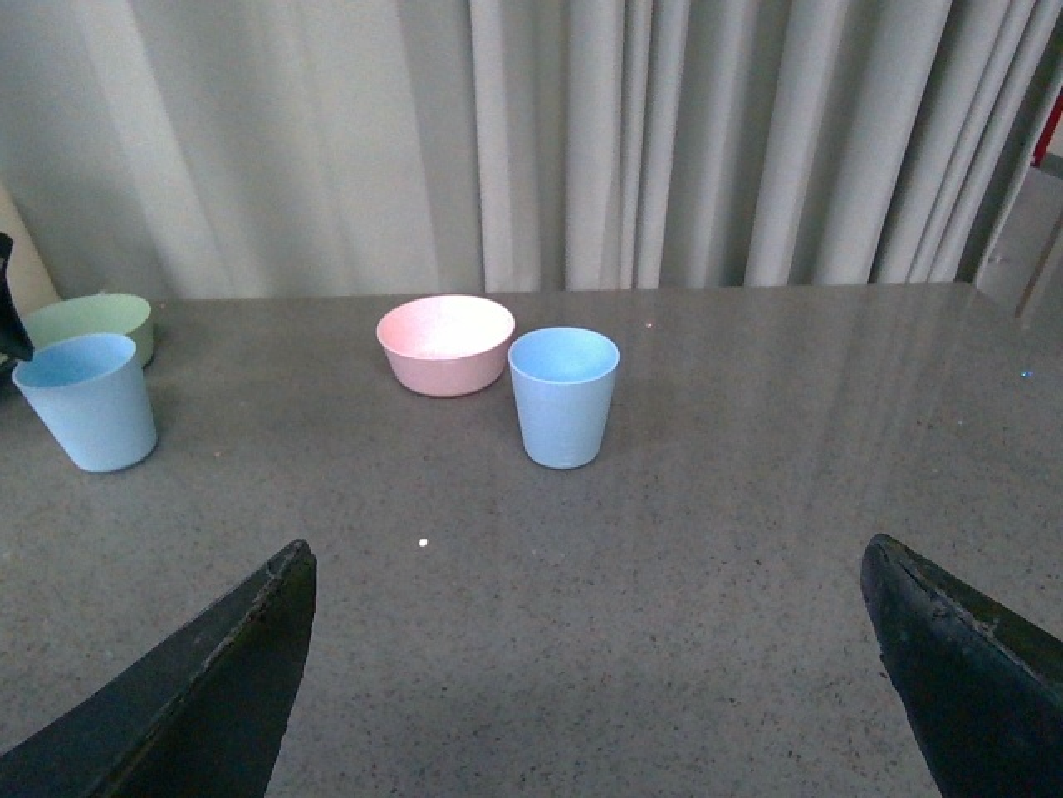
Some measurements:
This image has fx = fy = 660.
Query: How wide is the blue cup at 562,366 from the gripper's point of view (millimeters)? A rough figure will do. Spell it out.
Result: sixty-five millimetres
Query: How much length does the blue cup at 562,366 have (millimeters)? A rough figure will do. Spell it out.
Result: one hundred three millimetres
